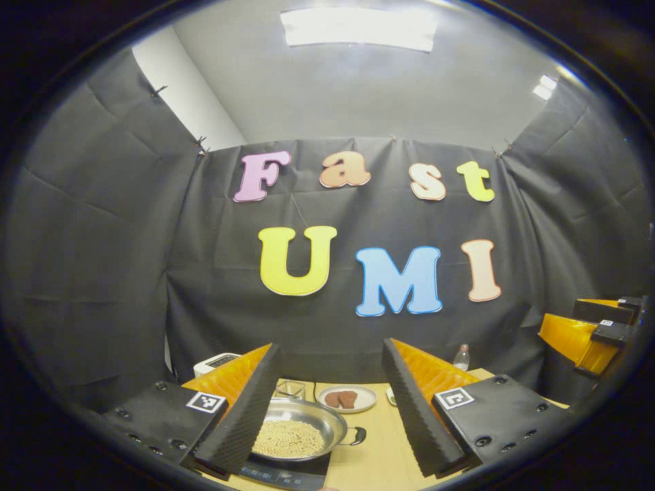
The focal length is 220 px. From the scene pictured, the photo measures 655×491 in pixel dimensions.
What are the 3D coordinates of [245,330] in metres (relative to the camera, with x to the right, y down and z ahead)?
(-0.361, 0.423, 0.844)

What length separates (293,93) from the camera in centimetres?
193.3

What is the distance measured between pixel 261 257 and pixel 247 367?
2.902 feet

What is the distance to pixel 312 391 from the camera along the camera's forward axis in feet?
2.19

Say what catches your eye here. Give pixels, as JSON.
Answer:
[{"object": "cooktop", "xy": [288, 470]}]

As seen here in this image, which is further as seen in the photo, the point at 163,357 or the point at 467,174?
the point at 467,174

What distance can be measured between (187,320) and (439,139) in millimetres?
3262

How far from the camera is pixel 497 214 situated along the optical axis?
88.9cm

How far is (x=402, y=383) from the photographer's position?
84 mm

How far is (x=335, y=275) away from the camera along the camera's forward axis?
900mm

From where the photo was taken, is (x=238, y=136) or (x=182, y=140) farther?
(x=238, y=136)

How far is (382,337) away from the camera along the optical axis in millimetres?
789

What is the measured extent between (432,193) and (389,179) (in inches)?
9.26

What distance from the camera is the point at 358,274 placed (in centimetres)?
89.3

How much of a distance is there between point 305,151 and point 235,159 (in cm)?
44.6

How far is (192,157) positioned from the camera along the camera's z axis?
1.16 meters

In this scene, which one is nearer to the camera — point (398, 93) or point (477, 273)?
point (477, 273)

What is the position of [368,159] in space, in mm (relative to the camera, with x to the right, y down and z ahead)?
(224, -528, 1087)
